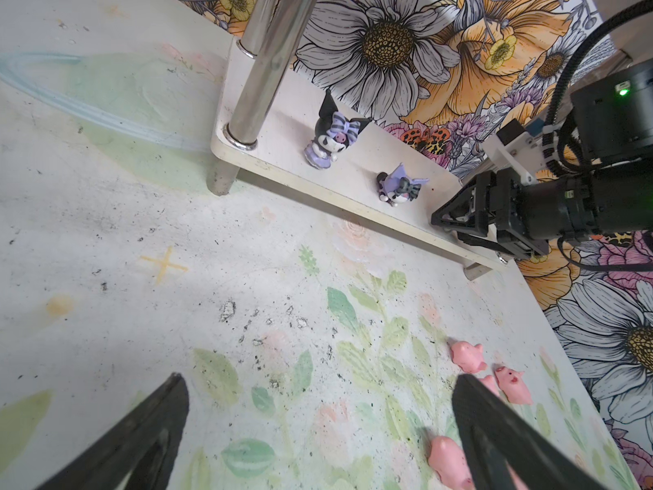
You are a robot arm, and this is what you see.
From point (150, 18), how far is the pink pig at pixel (445, 460)? Reply in plain English. Answer: The straight-line distance between point (150, 18) and the pink pig at pixel (445, 460) is 58.4 cm.
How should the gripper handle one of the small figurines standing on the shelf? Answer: Grasp it gently around the body
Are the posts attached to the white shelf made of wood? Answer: No, the posts attached to the shelf appear to be shiny metal rather than wood.
Is it point (502, 24) or the pink pig at pixel (445, 460) that's farther from the camera? Reply in plain English. Answer: From the camera's viewpoint, the farther of point (502, 24) and the pink pig at pixel (445, 460) is point (502, 24).
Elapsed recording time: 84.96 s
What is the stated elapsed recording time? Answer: 84.96 s
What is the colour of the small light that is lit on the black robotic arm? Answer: Green
